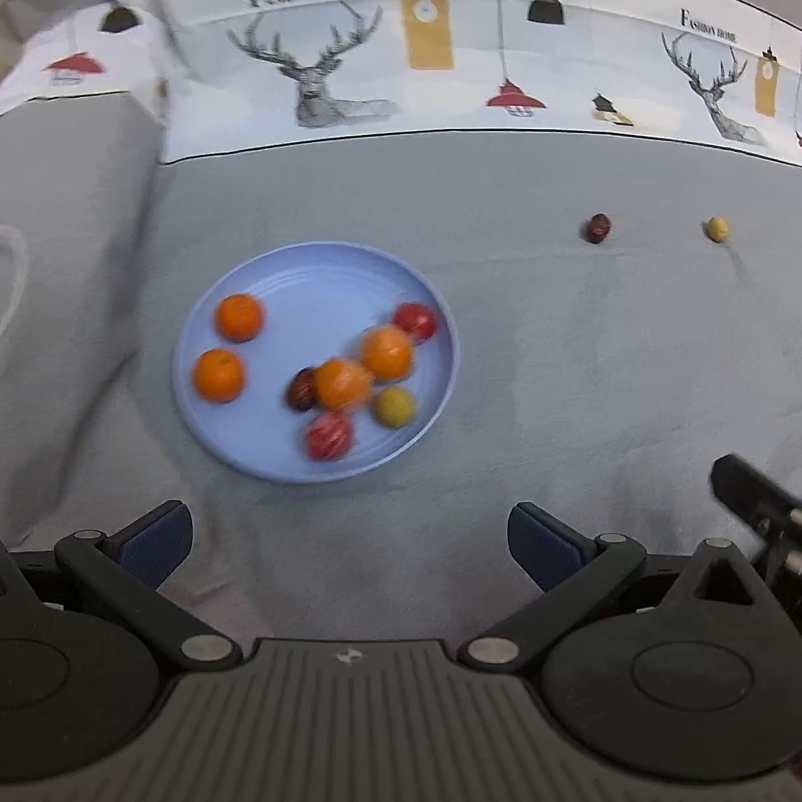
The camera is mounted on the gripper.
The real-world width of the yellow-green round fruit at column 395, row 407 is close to 3 centimeters.
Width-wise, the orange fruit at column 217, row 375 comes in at 4 centimeters.
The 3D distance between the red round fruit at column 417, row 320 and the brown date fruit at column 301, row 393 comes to 10 centimeters.
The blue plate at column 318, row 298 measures 20 centimeters across.
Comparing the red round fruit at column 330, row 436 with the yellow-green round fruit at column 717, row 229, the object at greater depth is the yellow-green round fruit.
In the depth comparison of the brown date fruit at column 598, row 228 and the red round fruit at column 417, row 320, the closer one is the red round fruit.
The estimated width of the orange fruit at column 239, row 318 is 4 centimeters.
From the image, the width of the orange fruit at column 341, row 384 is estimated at 4 centimeters.
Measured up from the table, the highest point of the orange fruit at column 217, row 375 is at 3 centimeters.
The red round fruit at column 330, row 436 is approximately 3 centimeters in width.
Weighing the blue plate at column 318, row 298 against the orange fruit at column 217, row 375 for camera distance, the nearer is the orange fruit.
